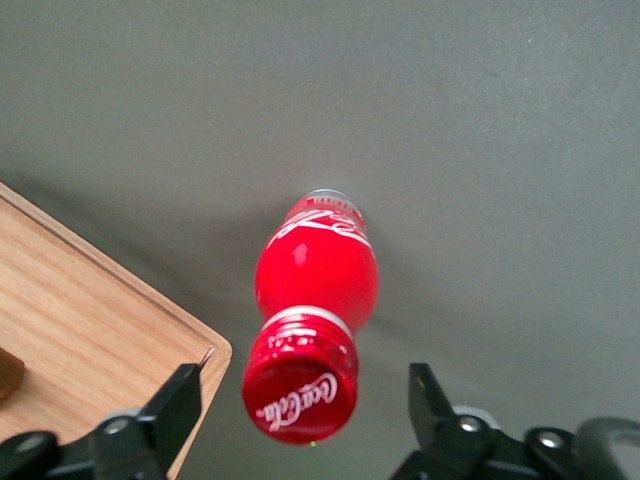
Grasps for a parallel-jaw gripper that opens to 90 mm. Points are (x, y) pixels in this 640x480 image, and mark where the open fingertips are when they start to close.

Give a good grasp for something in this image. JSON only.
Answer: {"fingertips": [[225, 326], [389, 343]]}

